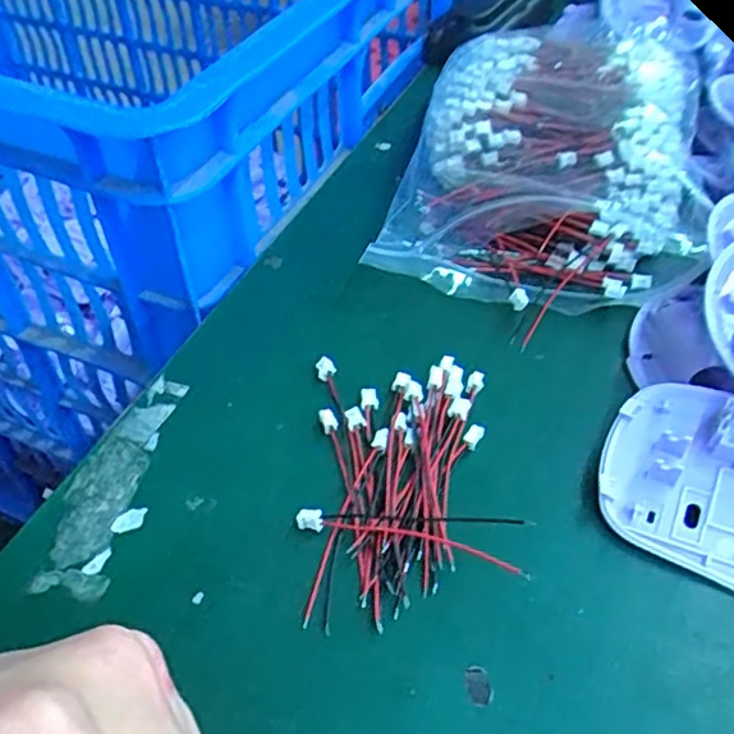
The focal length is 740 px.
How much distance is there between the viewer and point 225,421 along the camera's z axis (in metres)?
0.263

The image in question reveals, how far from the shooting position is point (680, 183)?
0.995 ft

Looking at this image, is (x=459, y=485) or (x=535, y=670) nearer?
(x=535, y=670)

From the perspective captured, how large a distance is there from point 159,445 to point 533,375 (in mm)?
135

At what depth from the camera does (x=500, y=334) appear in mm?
277

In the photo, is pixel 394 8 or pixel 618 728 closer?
pixel 618 728

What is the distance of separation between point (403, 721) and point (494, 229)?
0.635ft

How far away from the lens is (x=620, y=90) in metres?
0.334

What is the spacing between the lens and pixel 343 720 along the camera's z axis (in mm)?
189

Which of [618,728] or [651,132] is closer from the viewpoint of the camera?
[618,728]

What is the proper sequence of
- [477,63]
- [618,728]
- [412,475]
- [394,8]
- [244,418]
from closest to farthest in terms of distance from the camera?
[618,728], [412,475], [244,418], [477,63], [394,8]

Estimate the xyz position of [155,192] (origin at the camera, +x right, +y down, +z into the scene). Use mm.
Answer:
(-81, -67, 283)

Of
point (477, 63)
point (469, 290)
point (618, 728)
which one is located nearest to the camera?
point (618, 728)

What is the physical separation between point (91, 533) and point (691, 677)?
6.99 inches

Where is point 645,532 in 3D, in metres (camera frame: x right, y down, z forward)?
(0.082, 0.049, 0.218)

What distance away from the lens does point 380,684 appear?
196mm

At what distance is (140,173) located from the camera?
0.280 metres

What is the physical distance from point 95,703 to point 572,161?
0.268 metres

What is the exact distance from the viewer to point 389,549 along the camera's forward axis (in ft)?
0.718

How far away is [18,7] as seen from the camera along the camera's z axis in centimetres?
80.7

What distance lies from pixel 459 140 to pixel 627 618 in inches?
8.22

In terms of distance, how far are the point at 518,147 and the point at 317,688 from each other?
23.2 cm

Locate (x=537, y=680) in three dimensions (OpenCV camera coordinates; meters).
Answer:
(0.045, 0.082, 0.194)
